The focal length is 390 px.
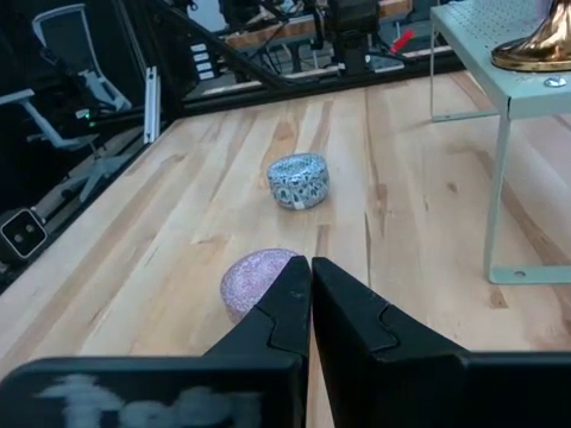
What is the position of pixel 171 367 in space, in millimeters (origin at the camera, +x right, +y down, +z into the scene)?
(-10, 14, 34)

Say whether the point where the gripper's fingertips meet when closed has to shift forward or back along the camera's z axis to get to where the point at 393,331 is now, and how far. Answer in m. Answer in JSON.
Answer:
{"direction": "back", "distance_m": 0.044}

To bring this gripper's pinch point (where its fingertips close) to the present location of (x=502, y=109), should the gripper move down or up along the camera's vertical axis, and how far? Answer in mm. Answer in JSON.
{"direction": "up", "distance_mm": 72}

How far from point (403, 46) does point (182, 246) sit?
548 millimetres

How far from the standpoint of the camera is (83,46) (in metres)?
2.276

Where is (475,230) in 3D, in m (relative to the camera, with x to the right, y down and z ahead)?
(0.155, 0.013, 0.317)

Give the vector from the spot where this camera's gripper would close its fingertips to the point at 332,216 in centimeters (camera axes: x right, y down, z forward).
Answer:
(3.6, -1.5, 26.4)

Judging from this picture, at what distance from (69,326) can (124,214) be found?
0.177 m

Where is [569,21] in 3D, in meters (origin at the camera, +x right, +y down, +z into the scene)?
(0.151, -0.102, 0.206)

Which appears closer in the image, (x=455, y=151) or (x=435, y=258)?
(x=435, y=258)

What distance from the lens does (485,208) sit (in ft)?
1.101

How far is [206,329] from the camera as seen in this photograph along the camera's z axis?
287 mm

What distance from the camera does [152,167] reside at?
577 mm

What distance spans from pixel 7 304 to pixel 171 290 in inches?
6.76

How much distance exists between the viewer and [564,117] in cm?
43.6

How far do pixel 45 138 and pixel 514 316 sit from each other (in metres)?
2.581

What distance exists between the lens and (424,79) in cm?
64.7

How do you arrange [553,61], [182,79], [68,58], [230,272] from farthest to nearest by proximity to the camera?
[68,58] > [182,79] > [230,272] > [553,61]

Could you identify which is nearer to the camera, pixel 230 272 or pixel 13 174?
pixel 230 272

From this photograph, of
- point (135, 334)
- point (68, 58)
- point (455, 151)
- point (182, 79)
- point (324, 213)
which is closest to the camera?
point (135, 334)

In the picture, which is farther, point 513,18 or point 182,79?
point 182,79

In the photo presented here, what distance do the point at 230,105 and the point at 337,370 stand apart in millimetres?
712

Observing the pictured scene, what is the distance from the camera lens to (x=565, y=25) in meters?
0.206

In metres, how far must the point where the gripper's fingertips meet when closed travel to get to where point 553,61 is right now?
0.188

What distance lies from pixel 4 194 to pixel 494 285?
8.686ft

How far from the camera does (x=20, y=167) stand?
232.6 centimetres

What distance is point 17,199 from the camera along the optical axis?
2308mm
